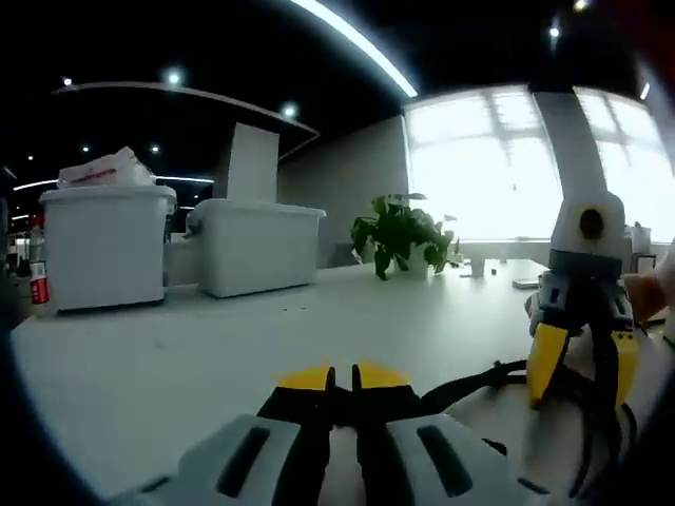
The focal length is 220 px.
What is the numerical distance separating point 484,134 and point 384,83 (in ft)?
4.439

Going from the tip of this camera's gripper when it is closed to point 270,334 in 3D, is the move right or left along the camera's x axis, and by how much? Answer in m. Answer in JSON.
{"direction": "left", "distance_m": 0.100}

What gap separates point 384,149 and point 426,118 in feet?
2.295

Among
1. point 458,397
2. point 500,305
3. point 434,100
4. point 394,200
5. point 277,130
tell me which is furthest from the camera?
point 277,130

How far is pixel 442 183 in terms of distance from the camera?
217.5cm

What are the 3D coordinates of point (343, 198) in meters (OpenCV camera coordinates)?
(-0.021, -0.834, 3.083)

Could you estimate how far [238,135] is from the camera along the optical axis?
2385 mm

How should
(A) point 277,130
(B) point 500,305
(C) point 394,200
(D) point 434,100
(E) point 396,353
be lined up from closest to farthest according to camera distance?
(E) point 396,353
(B) point 500,305
(C) point 394,200
(D) point 434,100
(A) point 277,130

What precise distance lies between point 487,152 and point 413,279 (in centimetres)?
202.4

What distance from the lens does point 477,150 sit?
186.3 cm

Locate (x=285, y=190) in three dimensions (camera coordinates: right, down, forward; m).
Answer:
(-1.140, -1.290, 4.029)

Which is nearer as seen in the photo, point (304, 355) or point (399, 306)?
point (304, 355)

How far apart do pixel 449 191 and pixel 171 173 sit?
16.924 ft

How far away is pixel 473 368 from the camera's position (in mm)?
166

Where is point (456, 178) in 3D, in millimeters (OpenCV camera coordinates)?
(1195, -847, 2069)

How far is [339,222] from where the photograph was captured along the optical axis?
10.329ft

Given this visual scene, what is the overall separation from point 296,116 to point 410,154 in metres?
1.765

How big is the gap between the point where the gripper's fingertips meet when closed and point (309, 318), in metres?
0.250

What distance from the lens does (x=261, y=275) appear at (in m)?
0.562

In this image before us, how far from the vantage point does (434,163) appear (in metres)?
2.221

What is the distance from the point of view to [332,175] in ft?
10.559

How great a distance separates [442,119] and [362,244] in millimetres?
2300

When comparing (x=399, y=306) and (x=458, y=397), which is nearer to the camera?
(x=458, y=397)

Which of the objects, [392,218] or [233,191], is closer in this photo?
[392,218]

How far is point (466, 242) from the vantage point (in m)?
2.029

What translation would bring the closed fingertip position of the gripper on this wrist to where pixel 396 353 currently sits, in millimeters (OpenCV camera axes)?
(58, 54, 98)

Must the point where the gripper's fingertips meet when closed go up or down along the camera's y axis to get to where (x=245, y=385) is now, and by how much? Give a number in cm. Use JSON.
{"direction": "down", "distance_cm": 6.2}
